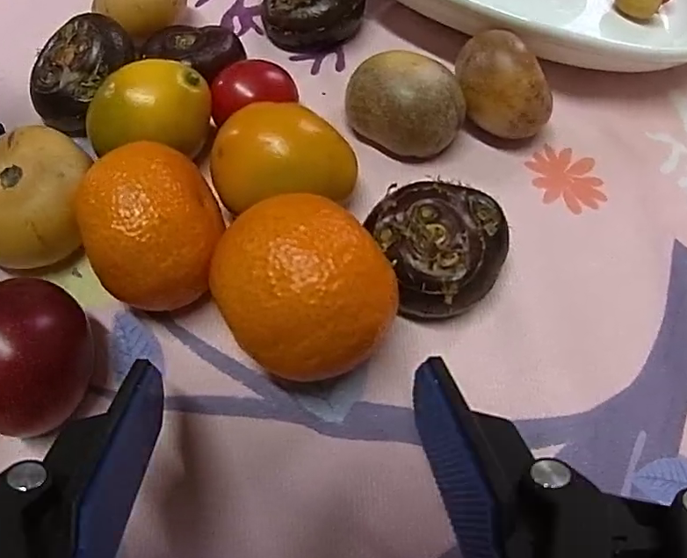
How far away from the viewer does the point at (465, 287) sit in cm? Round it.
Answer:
14 cm
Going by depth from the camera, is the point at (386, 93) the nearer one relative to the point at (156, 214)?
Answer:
no
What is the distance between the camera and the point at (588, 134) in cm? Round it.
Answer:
20 cm
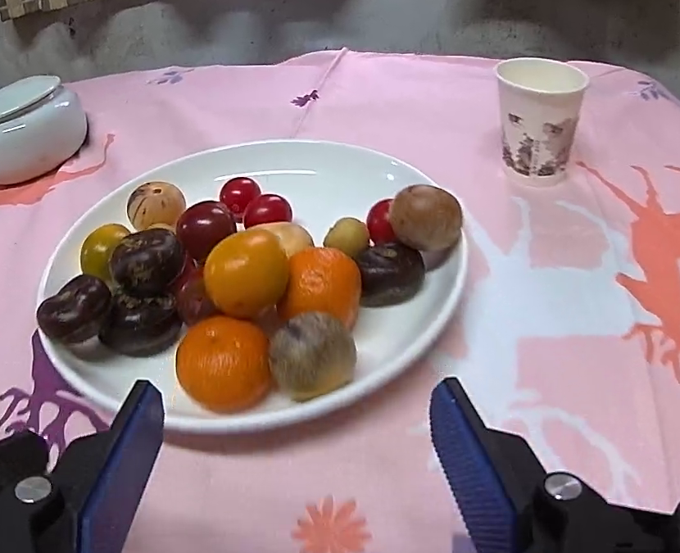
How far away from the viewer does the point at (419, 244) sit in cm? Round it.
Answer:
27 cm
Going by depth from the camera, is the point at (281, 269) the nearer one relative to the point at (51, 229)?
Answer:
yes
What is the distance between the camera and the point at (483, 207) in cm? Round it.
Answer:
35 cm
